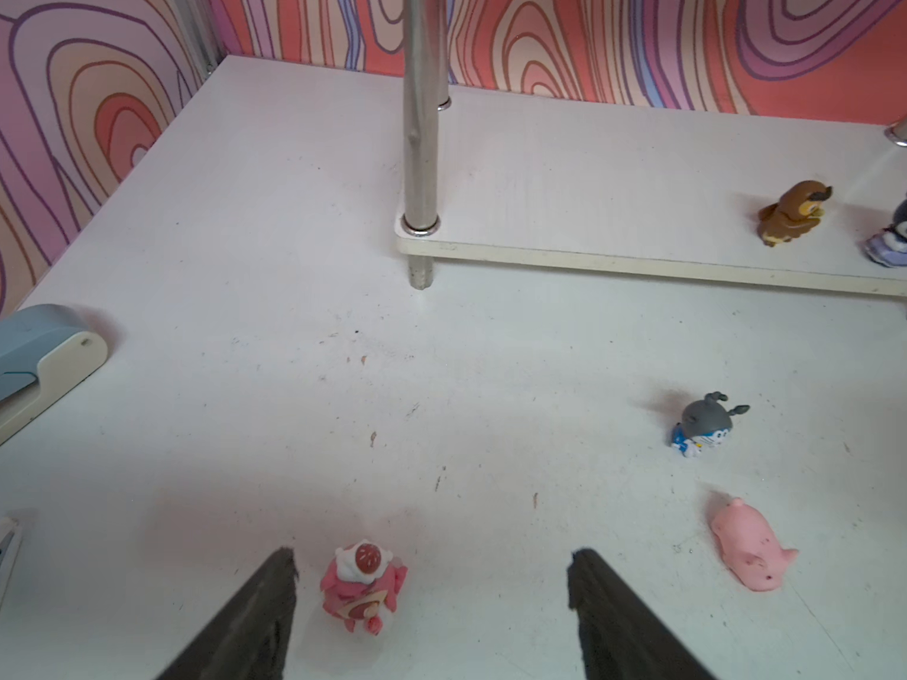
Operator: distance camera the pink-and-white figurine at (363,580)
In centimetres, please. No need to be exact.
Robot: Maybe 20 centimetres.
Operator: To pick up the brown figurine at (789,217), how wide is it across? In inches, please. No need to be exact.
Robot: Just about 1 inch.
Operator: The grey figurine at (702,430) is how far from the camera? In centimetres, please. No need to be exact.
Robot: About 27 centimetres.
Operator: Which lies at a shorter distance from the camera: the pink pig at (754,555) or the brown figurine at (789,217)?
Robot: Should be the pink pig.
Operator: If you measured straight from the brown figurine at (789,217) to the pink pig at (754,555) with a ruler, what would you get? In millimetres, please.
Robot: It's about 222 millimetres.
